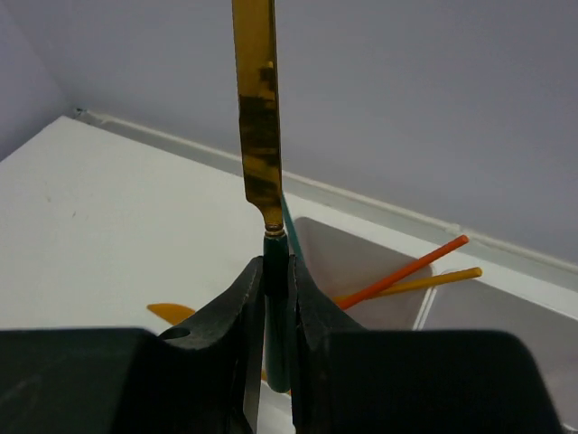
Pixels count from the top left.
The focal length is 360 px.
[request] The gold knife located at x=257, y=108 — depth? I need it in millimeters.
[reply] Approx. 118 millimeters
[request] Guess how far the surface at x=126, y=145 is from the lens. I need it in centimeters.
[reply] Approx. 50.7 centimeters
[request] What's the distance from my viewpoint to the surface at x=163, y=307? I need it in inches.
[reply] Approx. 8.1 inches
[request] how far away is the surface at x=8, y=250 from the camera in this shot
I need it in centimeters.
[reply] Approx. 40.7 centimeters
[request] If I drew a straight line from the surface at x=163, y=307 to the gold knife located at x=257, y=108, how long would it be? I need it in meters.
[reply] Approx. 0.138 meters
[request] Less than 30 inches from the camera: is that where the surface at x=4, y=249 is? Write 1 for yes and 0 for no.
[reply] 1
